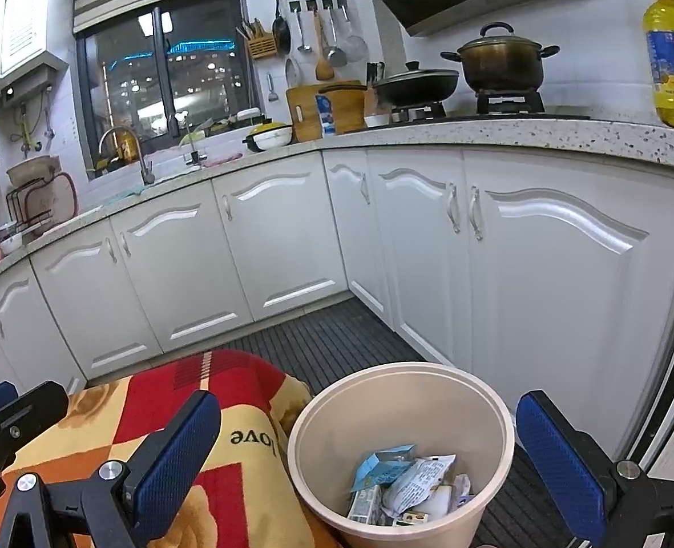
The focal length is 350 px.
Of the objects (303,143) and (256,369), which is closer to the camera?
(256,369)

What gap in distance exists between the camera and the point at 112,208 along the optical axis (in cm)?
118.7

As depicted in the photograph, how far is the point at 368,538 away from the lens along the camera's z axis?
26.1 cm

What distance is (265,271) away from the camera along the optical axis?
1.514 metres

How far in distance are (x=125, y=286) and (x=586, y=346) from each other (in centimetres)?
156.2

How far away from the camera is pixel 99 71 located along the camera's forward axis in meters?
1.490

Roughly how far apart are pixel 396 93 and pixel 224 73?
1221 mm

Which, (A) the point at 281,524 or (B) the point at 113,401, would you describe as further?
(B) the point at 113,401

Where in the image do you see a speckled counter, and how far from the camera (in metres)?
[532, 140], 0.419 metres

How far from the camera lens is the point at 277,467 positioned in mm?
305

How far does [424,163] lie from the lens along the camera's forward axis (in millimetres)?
753

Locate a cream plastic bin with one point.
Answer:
[400,380]

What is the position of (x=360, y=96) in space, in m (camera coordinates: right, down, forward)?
(0.105, -0.902, 1.628)

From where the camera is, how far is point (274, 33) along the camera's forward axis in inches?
61.87

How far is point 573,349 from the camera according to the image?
0.478m

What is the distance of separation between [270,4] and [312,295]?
64.49 inches

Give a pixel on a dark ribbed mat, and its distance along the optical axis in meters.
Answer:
(349,334), 1.404 meters

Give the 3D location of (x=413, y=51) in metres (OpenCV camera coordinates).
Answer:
(0.350, -1.098, 1.450)

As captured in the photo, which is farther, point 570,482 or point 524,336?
point 524,336

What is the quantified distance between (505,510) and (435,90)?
4.137 feet
